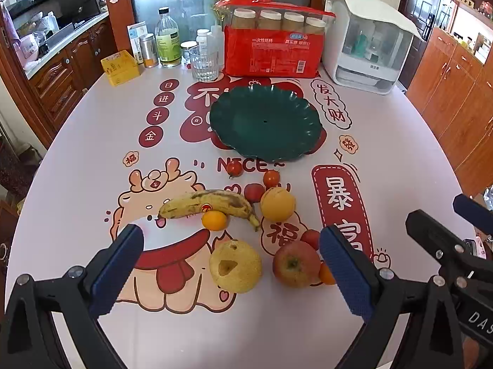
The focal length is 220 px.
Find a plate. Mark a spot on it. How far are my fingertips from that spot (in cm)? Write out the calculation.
Where the fingertips would meet: pixel (228, 222), depth ~ 13.1 cm
Plate: pixel (268, 123), depth ~ 45.2 cm
Forward = object depth - fingertip depth = 45.2 - 13.1 = 32.1 cm
Right of the fingertips ~ 8.5 cm
Down from the fingertips ~ -12.6 cm
Straight-line distance = sqrt(forward**2 + right**2 + down**2) = sqrt(32.1**2 + 8.5**2 + (-12.6)**2) = 35.5 cm
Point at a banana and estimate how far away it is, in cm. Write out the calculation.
Position in the image: (230, 203)
Opposite edges: (169, 201), (254, 211)
Size in pixels = sqrt((254 - 169)**2 + (211 - 201)**2) = 86 px
Real size ~ 13.0 cm
Distance from the camera = focal length * real size / size in pixels = 220 * 13.0 / 86 = 33.3 cm
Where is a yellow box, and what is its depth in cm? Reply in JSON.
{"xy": [121, 68], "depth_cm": 55.3}
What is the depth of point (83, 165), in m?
0.393
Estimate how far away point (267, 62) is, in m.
0.536
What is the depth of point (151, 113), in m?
0.487
